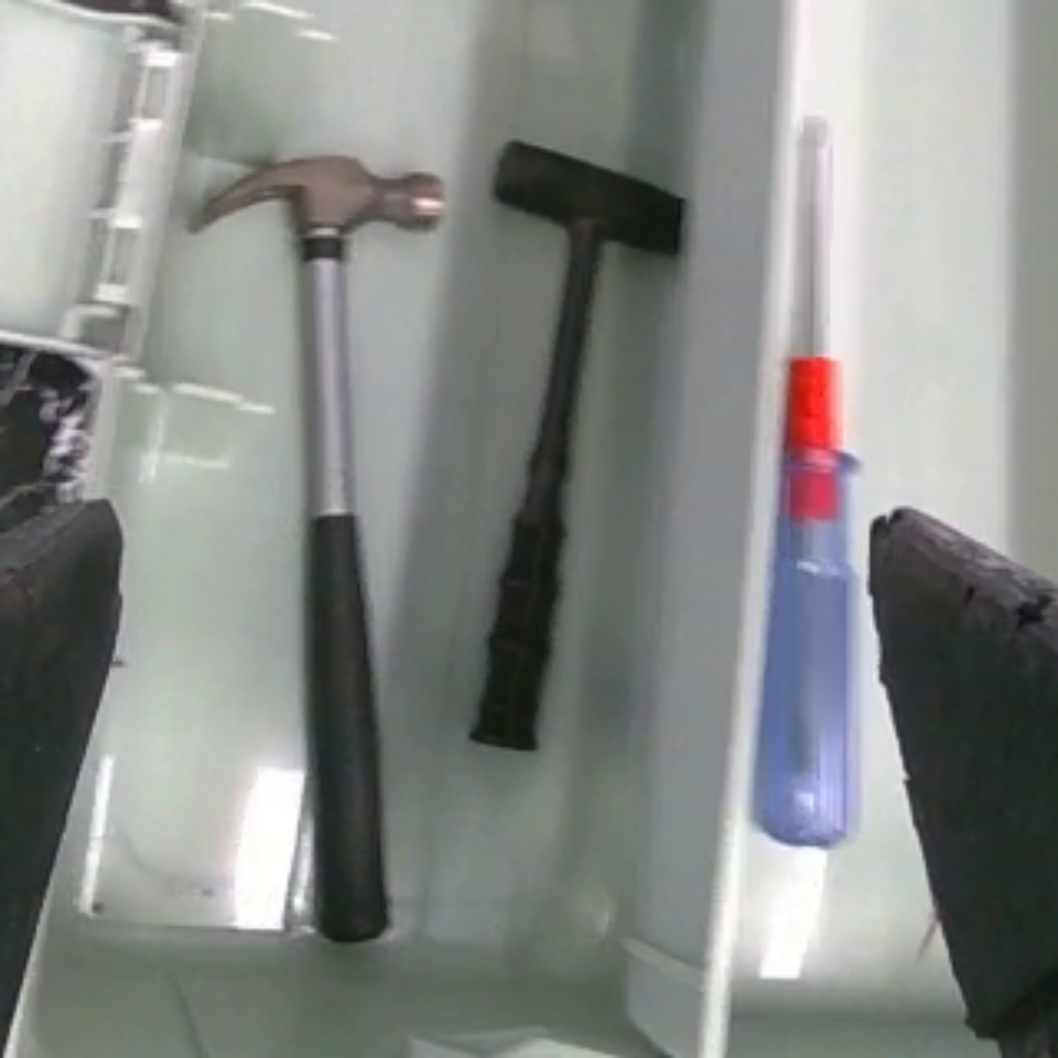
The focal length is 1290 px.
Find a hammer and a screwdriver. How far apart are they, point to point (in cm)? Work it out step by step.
Hammer: pixel (335, 193), depth: about 42.1 cm
Screwdriver: pixel (805, 795), depth: about 30.8 cm
Gap across the image: about 20.4 cm
Depth gap = 42.1 - 30.8 = 11.3 cm
Distance = sqrt(gap across the image^2 + depth gap^2) = sqrt(20.4^2 + 11.3^2) = 23.3 cm
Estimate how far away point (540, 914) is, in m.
0.42
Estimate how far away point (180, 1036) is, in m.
0.31
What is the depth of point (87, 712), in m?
0.14
